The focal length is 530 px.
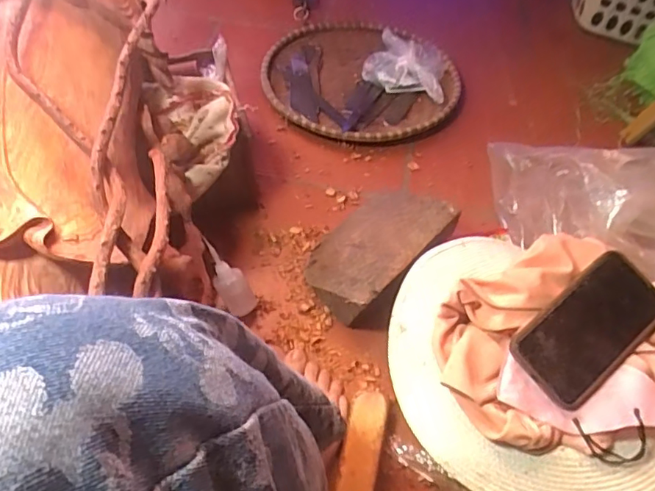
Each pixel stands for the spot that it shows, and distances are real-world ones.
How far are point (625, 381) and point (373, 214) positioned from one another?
35.0 cm

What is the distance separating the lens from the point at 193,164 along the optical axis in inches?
24.05

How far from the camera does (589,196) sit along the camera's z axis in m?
0.625

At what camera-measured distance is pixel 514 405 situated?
49.0 cm

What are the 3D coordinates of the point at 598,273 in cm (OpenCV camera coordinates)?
(26.8, 2.7, 52.2)

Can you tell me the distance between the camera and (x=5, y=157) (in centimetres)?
44.7

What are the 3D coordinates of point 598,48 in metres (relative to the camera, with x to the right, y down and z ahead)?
(0.543, -0.395, 1.061)

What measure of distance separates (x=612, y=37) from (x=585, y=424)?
2.714 ft

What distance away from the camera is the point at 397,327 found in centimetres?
57.0

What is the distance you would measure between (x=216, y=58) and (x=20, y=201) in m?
0.404

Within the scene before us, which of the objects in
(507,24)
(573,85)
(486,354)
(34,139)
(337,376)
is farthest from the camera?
(507,24)

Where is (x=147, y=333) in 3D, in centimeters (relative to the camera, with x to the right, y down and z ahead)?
(-5.6, 2.7, 16.4)

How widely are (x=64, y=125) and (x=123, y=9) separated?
0.551 feet

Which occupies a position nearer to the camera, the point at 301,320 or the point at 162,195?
the point at 162,195

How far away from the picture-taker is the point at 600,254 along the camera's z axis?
537 millimetres

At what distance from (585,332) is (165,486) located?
0.462 meters

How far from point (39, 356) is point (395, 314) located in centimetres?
46.5

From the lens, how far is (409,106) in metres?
0.885

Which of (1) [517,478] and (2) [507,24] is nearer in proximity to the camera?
(1) [517,478]

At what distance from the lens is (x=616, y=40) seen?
1.008 metres

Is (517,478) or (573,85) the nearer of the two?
(517,478)

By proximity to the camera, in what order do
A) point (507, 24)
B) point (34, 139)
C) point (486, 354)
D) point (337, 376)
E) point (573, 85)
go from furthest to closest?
point (507, 24), point (573, 85), point (337, 376), point (486, 354), point (34, 139)

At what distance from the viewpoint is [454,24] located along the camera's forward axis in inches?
44.50
